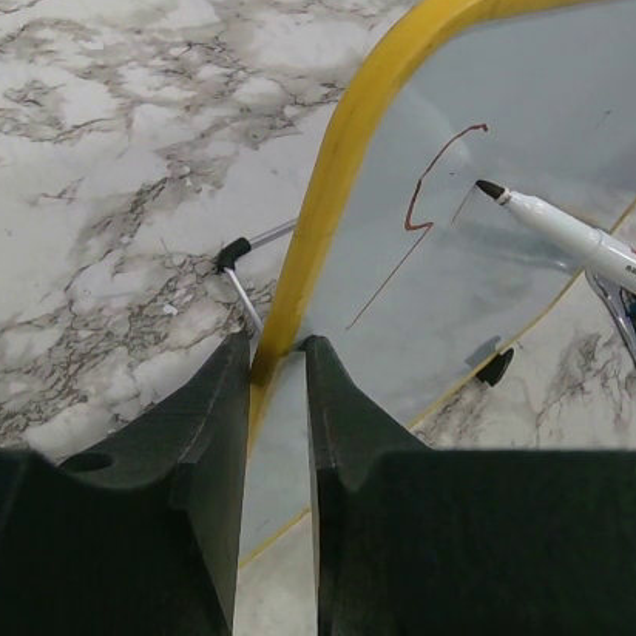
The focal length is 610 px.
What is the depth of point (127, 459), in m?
0.08
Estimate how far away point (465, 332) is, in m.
0.28
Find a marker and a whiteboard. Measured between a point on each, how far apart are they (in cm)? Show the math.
Marker: pixel (601, 250), depth ≈ 15.9 cm
Whiteboard: pixel (567, 104), depth ≈ 15.9 cm
Gap in the image plane ≈ 4.0 cm
Depth gap = 15.9 − 15.9 = 0.0 cm
Distance = √(gap in the image plane² + depth gap²) = √(4.0² + 0.0²) = 4.0 cm
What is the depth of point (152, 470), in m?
0.07
